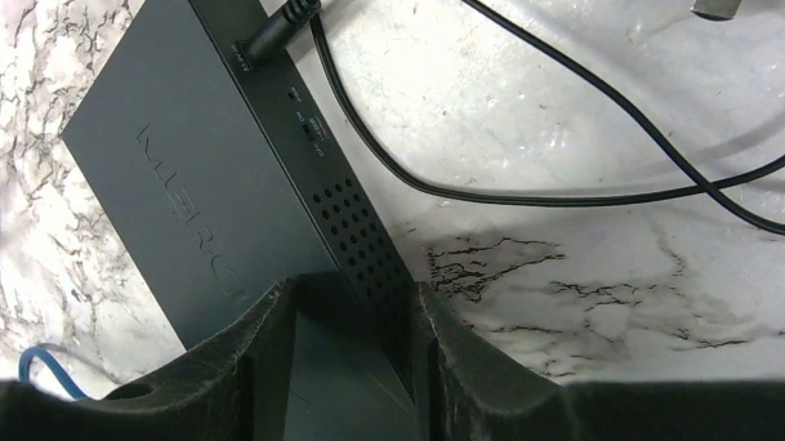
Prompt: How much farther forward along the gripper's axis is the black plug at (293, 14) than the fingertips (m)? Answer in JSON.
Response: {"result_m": 0.046}

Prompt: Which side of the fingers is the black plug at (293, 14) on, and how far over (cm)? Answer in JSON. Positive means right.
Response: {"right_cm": -1.6}

